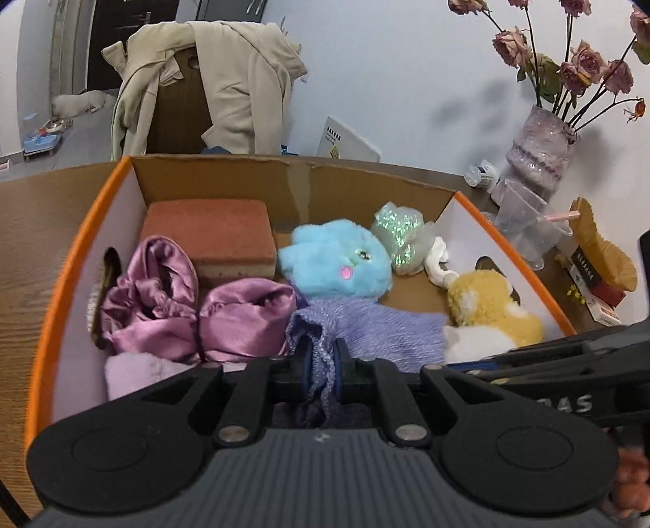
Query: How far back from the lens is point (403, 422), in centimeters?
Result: About 6.3 cm.
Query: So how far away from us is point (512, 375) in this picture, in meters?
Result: About 0.098 m.
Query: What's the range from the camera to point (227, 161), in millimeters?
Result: About 223 mm.
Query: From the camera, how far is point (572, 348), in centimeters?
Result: About 12.2 cm.
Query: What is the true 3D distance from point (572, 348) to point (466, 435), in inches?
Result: About 4.9 in.
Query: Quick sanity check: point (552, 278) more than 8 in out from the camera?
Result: Yes.
